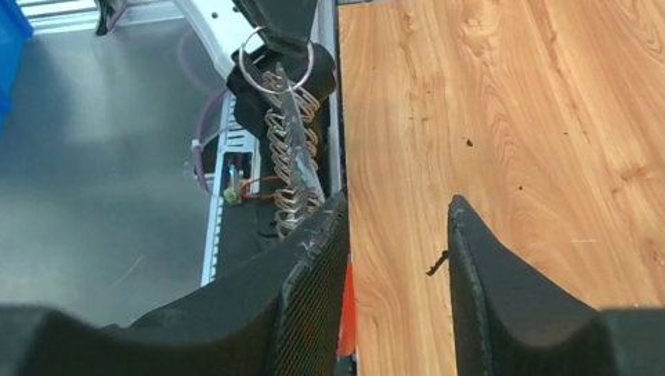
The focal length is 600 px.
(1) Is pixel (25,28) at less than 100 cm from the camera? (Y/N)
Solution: Y.
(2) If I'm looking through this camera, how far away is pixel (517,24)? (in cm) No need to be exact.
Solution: Roughly 70 cm.
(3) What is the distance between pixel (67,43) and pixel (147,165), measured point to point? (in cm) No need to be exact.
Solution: Estimated: 26 cm.
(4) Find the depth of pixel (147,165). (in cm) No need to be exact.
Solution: 66 cm, roughly.
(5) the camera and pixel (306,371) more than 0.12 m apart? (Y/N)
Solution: N.
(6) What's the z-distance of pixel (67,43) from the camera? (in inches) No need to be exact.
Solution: Close to 32 in.
